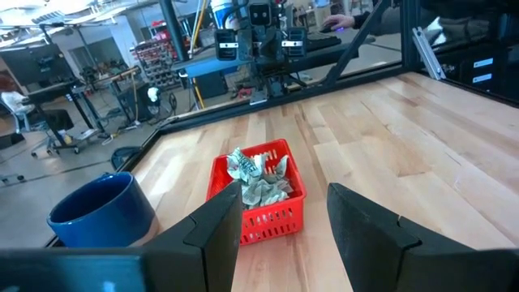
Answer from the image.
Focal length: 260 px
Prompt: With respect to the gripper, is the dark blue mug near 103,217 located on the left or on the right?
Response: Left

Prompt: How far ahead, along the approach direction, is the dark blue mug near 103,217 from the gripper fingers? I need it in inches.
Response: 6.1 in

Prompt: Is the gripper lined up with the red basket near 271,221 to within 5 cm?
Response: No

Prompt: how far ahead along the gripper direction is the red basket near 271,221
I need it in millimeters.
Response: 114 mm

